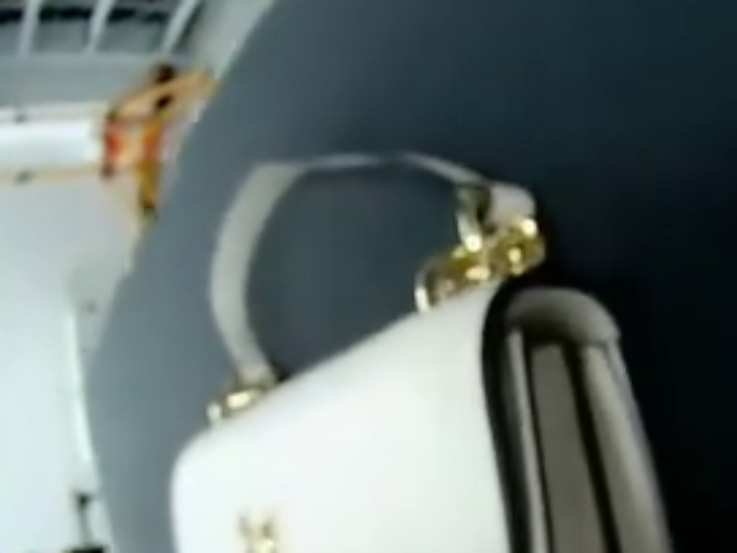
**Question:** The spot at column 196, row 283: more than 72 centimetres from the lens or not? (Y/N)
**Answer:** N.

**Question:** Checking: how far is the spot at column 418, row 42 from my camera right now, in cm? Leave out the unit.
**Answer:** 18.7

**Question:** How far away does the spot at column 131, row 548 sit from the point where this was shot, in cm? Leave out the unit.
**Answer:** 73.1

**Question:** Depth of the spot at column 377, row 248 from the viewer, in cm? Leave out the unit.
**Answer:** 19.8

